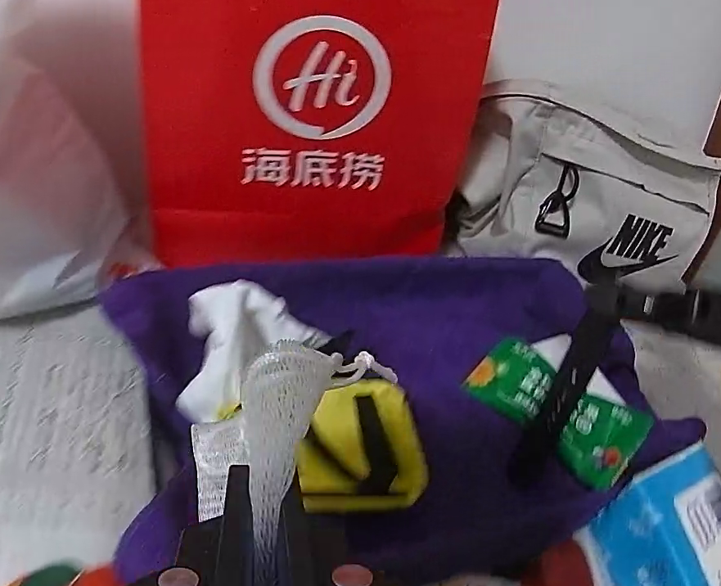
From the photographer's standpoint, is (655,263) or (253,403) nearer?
(253,403)

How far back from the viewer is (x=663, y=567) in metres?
0.21

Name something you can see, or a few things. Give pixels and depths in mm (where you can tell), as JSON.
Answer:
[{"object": "red paper bag", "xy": [317, 96], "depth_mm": 307}, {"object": "green packet", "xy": [604, 440], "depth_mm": 277}, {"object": "yellow pouch", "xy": [362, 448], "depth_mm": 251}, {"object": "purple towel", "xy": [472, 308], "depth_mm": 399}, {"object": "white glove", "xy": [235, 325], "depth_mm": 258}, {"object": "blue tissue pack", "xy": [685, 570]}]

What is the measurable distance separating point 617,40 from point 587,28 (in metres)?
0.05

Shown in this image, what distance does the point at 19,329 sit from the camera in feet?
0.94

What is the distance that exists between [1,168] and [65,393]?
0.14m

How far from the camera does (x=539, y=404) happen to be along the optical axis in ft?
0.91

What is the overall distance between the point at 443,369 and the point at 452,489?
0.09 metres

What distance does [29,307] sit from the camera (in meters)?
0.28

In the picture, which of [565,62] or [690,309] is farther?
[565,62]

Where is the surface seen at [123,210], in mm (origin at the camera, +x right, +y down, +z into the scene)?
(-170, -64, 337)

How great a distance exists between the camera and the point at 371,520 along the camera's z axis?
24.2 cm

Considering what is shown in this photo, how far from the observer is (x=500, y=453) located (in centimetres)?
29.7

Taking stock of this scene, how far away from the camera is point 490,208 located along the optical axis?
0.44 meters

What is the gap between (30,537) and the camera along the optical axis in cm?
19.0

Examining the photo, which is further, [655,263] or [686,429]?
[655,263]

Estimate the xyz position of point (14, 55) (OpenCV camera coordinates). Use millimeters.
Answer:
(-170, -133, 196)

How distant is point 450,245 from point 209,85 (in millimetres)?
275
